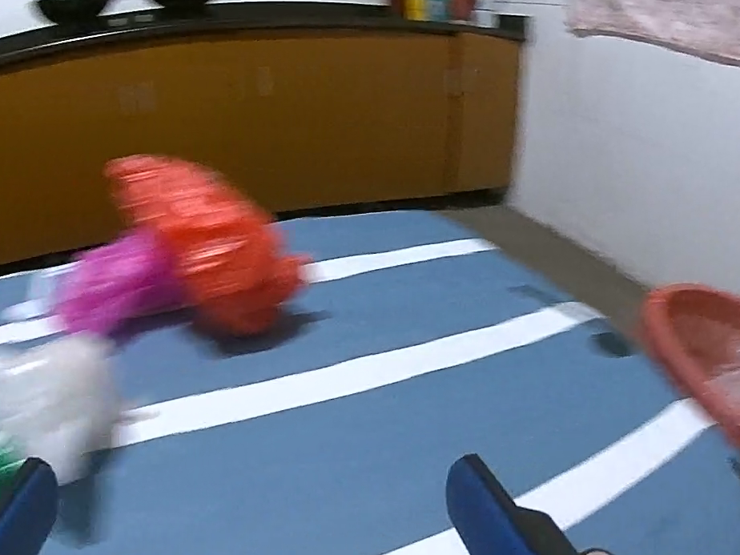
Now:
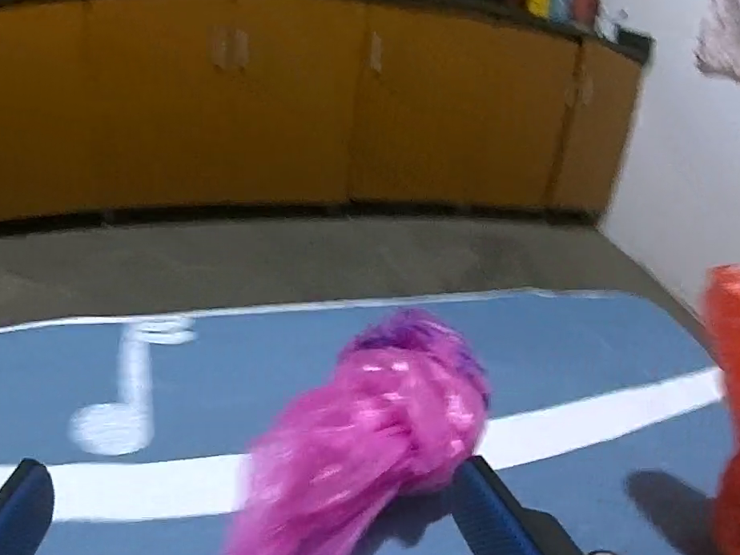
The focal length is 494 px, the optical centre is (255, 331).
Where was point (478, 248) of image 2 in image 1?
hidden
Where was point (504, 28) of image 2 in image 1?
[377, 37]
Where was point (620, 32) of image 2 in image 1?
[499, 18]
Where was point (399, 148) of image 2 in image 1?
[298, 162]
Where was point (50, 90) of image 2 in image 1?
out of view
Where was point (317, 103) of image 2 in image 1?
[219, 134]
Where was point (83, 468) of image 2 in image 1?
[10, 326]
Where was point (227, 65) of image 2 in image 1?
[136, 113]
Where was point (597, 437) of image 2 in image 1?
[327, 277]
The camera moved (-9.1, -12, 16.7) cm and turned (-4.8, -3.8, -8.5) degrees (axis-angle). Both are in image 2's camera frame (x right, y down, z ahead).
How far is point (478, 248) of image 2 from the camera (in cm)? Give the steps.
Same point in image 1: hidden, so can't triangulate
Estimated depth ≈ 143.2 cm
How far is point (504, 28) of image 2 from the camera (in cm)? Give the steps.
Same point in image 1: (377, 37)
Lens distortion: too large to triangulate
Estimated depth ≈ 114.8 cm
